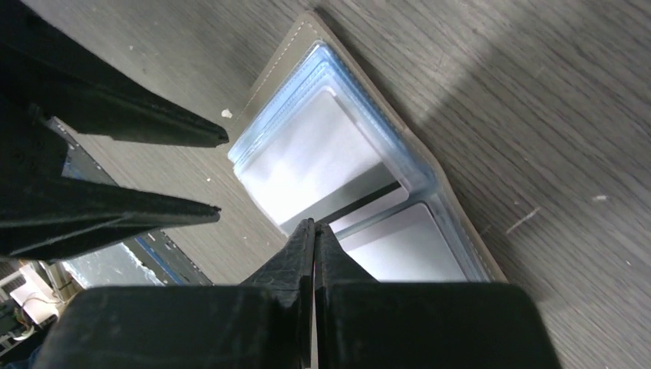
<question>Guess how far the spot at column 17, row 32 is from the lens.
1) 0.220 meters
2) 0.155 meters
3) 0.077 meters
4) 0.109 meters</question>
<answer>4)</answer>
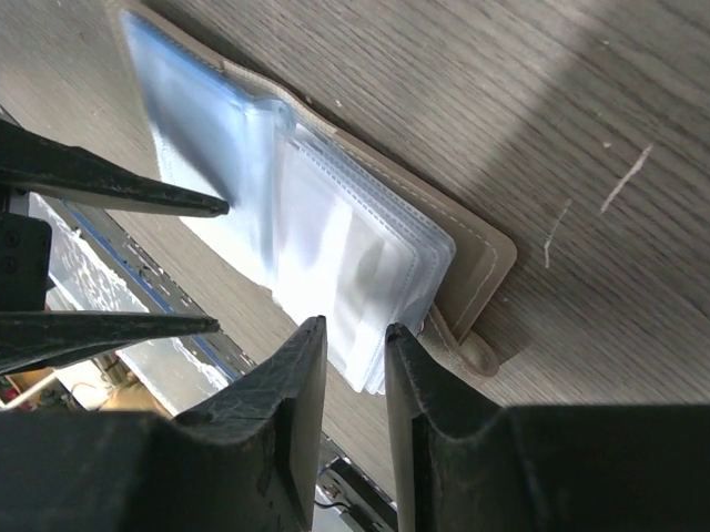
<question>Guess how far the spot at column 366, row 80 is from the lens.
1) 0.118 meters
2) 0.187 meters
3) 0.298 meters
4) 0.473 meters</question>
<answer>1)</answer>
